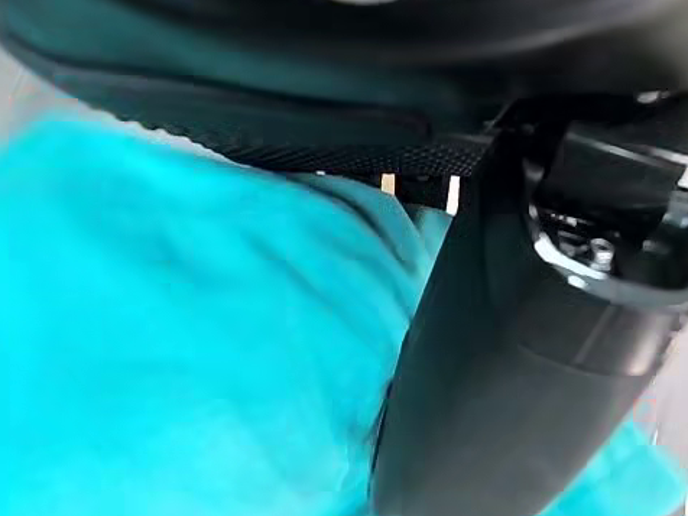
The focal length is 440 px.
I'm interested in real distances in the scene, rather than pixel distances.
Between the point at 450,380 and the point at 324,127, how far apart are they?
0.052 meters

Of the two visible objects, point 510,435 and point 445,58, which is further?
point 510,435

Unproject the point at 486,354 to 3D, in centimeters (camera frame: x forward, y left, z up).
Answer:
(7.5, -2.5, -1.7)

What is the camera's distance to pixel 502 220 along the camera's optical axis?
0.069 meters

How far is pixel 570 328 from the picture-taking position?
0.066 meters

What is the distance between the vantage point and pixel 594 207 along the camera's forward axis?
0.238ft

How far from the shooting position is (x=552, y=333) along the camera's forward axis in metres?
0.067

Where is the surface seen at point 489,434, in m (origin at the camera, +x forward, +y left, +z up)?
(0.081, -0.028, -0.034)

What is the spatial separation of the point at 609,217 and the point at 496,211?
2.2cm

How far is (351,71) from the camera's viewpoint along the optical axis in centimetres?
6.3

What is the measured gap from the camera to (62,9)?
0.066 metres

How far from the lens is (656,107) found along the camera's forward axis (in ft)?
0.212

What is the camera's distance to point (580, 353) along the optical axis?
68 mm

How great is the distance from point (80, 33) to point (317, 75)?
3.5 cm
